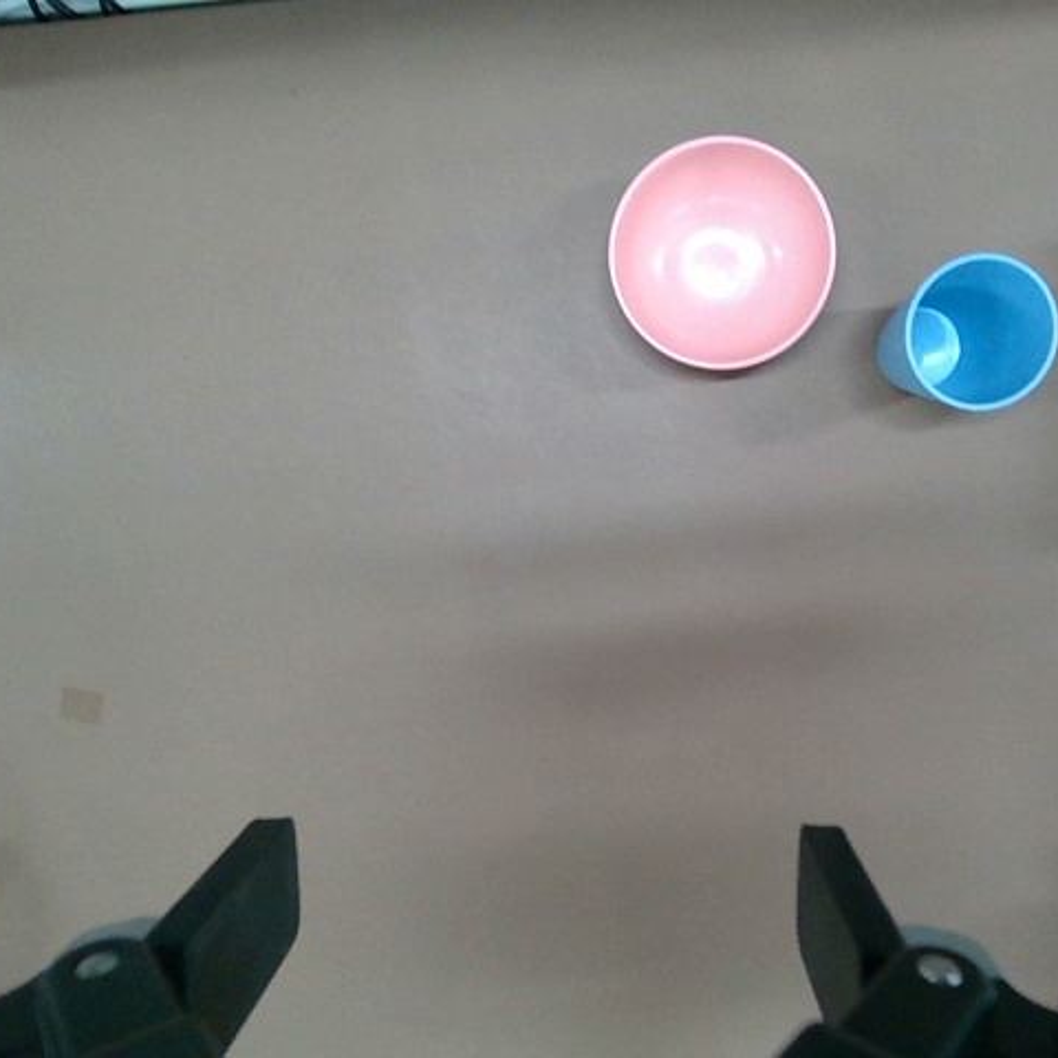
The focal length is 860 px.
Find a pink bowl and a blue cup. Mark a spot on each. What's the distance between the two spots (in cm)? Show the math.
Pink bowl: at (719, 252), depth ~ 54.8 cm
Blue cup: at (977, 329), depth ~ 53.3 cm
Difference across the image ~ 16.9 cm
Depth difference = 54.8 - 53.3 = 1.5 cm
Distance = sqrt(difference across the image**2 + depth difference**2) = sqrt(16.9**2 + 1.5**2) = 17.0 cm
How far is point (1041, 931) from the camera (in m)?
0.610
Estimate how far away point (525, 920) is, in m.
0.619
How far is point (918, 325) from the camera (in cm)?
55.8
